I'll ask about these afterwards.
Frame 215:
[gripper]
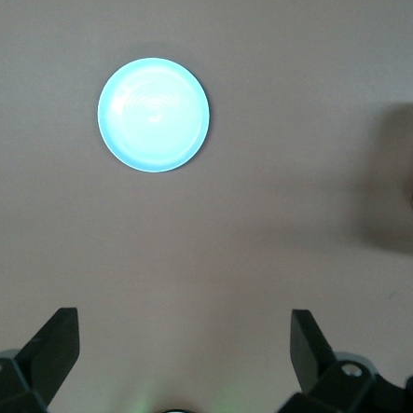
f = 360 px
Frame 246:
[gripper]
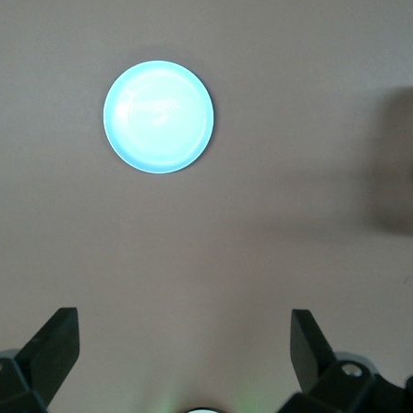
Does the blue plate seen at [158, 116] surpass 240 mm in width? No
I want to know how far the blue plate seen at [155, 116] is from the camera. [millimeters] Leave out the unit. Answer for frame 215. 608
